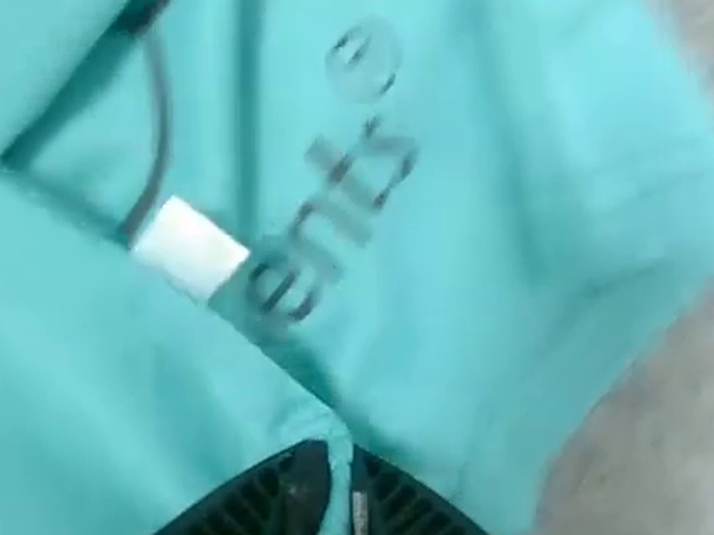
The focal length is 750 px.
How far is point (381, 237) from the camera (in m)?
0.133
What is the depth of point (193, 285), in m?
0.127
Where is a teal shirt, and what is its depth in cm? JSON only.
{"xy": [86, 275], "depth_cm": 12.2}
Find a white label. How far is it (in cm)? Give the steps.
Pixel: (191, 249)
Edge pixels: (148, 220), (227, 279)
Span in pixels = √((227 − 148)² + (279 − 220)²) = 99 px
True span ≈ 1.6 cm
Distance = focal length × true span ÷ span in pixels = 750 × 1.6 ÷ 99 = 12.1 cm
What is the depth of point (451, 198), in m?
0.134
